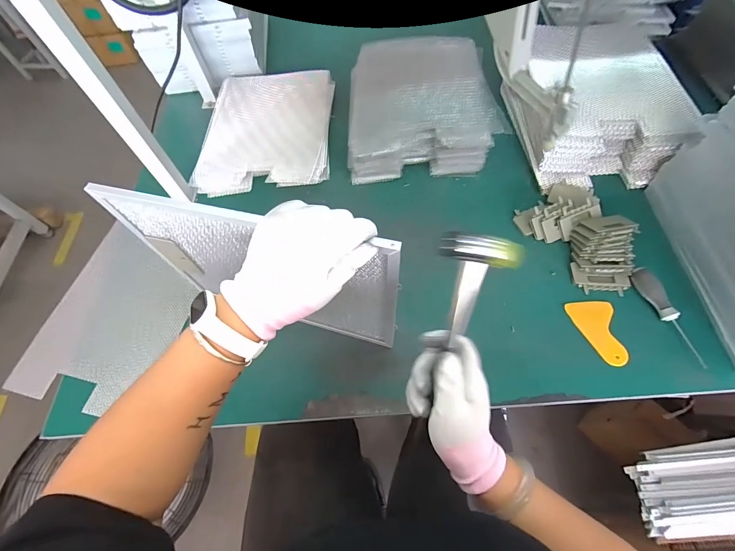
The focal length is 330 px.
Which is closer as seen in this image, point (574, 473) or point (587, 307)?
point (587, 307)

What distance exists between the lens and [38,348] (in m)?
0.546

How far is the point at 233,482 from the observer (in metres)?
1.034

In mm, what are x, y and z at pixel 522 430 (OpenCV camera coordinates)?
(527, 525, 1128)

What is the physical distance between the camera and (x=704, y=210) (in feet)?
1.647

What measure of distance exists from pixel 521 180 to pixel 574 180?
9.7 cm

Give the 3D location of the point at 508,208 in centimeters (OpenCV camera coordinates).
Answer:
(26.5, -12.7, 62.1)

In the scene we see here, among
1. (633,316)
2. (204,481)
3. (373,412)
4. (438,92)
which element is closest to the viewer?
(373,412)

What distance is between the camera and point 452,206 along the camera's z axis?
0.656m

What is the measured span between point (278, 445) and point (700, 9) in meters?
1.307

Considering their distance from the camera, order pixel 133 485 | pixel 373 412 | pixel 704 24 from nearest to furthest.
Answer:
1. pixel 133 485
2. pixel 373 412
3. pixel 704 24

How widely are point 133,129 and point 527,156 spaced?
0.708m

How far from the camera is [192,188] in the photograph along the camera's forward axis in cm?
67.3

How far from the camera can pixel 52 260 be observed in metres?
1.532

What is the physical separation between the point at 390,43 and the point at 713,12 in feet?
2.279

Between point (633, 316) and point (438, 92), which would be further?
point (438, 92)

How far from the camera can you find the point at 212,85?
0.801 metres

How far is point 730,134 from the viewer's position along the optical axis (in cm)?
43.1

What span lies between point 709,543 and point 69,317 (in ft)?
4.244

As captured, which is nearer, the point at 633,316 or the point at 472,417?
the point at 472,417

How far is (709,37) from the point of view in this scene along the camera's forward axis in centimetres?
72.7

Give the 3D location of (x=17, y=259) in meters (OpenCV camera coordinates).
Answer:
(-1.491, -0.070, 1.420)

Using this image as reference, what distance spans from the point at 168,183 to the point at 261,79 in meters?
0.380
